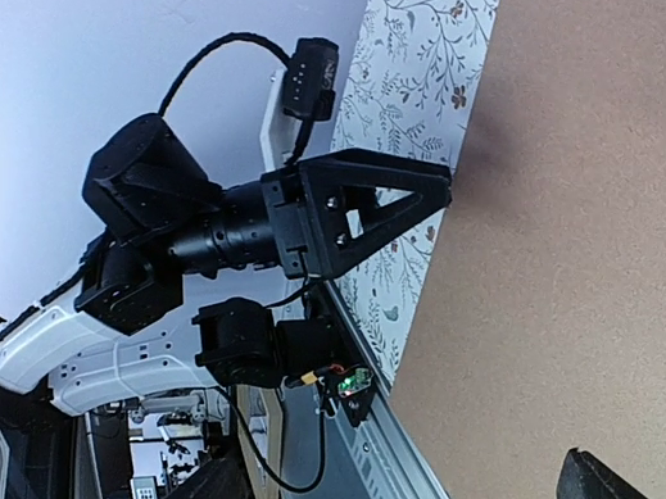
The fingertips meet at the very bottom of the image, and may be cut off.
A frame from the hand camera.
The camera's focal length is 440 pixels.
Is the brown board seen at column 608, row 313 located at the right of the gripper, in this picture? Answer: Yes.
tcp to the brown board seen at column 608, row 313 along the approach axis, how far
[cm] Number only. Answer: 10.2
